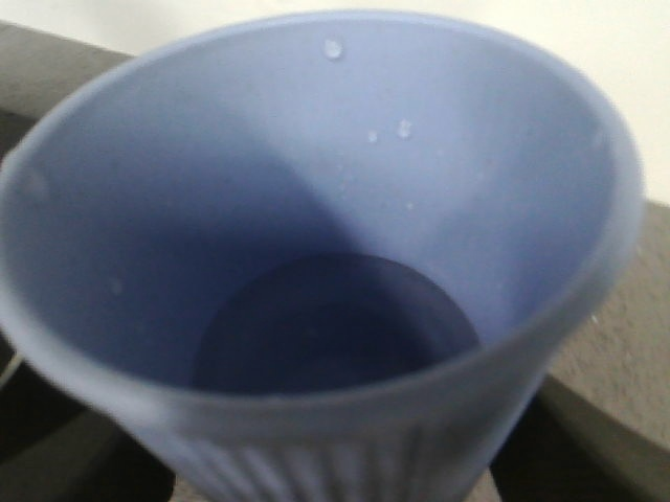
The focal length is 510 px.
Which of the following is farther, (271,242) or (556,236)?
(271,242)

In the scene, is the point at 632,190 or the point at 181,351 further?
the point at 181,351

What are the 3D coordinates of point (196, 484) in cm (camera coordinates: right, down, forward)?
(-2.2, 3.7, 7.8)

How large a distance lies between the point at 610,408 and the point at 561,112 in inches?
9.00

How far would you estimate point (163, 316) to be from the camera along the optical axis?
0.10 m

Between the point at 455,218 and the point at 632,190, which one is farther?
the point at 455,218

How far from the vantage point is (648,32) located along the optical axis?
0.28m

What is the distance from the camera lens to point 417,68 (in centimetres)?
9.7

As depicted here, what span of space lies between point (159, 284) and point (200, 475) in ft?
0.15

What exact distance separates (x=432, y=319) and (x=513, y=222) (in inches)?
1.60

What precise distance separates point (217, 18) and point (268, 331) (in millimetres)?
311

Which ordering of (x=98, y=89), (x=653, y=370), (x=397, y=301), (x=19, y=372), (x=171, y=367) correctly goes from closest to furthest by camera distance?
(x=98, y=89), (x=171, y=367), (x=397, y=301), (x=19, y=372), (x=653, y=370)

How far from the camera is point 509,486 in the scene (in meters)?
0.10

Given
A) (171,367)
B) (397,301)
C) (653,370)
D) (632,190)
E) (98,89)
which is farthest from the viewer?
(653,370)

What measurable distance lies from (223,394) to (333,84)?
7.3 centimetres

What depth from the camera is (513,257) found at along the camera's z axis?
0.313ft

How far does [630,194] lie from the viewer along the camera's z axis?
0.200 feet

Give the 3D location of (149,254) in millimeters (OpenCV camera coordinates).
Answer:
(-37, 3, 100)

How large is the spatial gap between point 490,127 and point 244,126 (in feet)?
0.16

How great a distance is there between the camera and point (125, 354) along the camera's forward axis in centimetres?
9.0

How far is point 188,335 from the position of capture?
0.377 ft

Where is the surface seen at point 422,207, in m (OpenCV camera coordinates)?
(0.019, -0.007, 0.116)

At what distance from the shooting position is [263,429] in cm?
4.9
